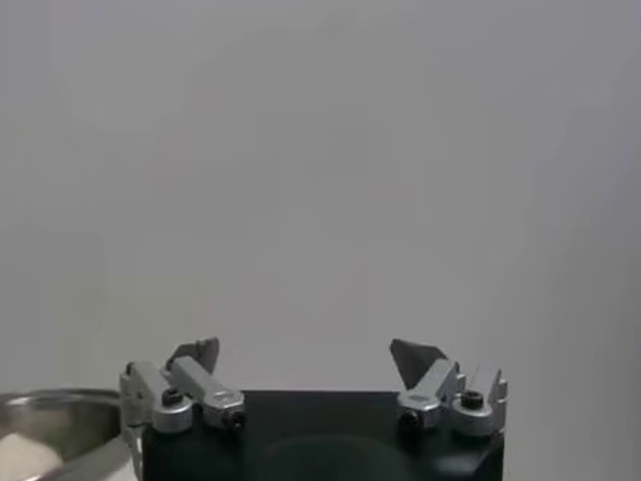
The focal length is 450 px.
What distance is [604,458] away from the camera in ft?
1.928

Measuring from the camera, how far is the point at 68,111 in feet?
2.082

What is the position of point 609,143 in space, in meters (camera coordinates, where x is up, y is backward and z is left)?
(0.120, -0.584, -0.356)

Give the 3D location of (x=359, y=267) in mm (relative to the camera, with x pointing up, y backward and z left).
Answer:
(-36, -605, -51)

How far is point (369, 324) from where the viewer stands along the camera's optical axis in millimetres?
599

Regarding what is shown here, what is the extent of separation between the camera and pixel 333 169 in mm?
611

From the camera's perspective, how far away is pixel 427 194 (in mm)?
602

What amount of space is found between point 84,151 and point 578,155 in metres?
0.671

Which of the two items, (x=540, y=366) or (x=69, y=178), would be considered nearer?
(x=540, y=366)

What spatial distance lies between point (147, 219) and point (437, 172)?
1.332 ft

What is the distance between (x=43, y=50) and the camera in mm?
640

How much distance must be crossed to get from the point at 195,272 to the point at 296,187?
183 mm

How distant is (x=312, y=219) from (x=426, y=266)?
160 millimetres

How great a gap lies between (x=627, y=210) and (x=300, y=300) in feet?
1.375

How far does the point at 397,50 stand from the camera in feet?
1.983

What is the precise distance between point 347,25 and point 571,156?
1.090 ft

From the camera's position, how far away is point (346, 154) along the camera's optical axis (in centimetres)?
61.0

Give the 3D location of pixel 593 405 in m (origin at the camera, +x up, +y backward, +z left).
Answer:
(-0.202, -0.577, -0.333)

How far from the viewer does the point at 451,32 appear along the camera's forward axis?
1.970 feet
